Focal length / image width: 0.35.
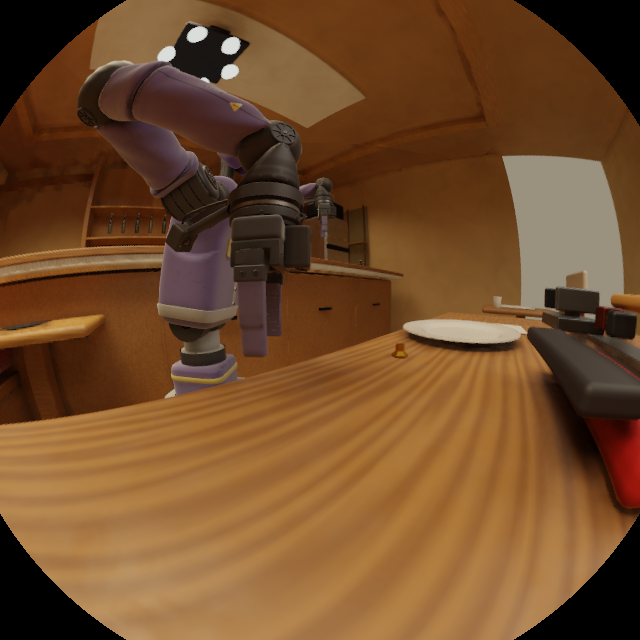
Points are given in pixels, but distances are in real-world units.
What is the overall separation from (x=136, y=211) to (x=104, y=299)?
2.372m

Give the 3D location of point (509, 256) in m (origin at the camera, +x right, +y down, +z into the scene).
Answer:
(2.899, -0.972, 2.495)

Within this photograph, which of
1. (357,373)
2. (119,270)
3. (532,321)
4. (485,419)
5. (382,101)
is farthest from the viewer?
(382,101)

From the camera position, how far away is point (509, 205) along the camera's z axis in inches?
91.28

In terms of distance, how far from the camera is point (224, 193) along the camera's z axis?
0.367 m

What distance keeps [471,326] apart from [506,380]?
301 mm

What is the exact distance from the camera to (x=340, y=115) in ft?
7.022

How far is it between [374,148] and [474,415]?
3.914 m

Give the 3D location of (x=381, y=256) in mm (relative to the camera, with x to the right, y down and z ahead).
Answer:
(1175, -1213, 4084)

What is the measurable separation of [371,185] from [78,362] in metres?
5.084

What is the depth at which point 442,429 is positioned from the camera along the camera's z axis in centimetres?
11.3

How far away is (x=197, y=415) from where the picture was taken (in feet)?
0.430

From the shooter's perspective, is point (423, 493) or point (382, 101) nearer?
point (423, 493)

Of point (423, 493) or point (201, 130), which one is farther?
point (201, 130)

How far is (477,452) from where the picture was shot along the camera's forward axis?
85mm

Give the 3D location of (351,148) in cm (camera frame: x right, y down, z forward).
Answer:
(52.4, -285.4, 297.3)

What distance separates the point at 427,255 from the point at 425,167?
171.9 centimetres

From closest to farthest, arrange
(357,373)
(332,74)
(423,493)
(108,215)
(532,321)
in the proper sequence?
(423,493)
(357,373)
(532,321)
(332,74)
(108,215)

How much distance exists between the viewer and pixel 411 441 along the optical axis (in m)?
0.107

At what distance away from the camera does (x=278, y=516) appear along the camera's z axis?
0.062 meters

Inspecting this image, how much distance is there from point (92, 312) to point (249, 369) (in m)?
1.296

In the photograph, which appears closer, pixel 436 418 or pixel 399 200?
pixel 436 418

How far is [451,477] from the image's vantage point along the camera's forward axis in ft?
0.240
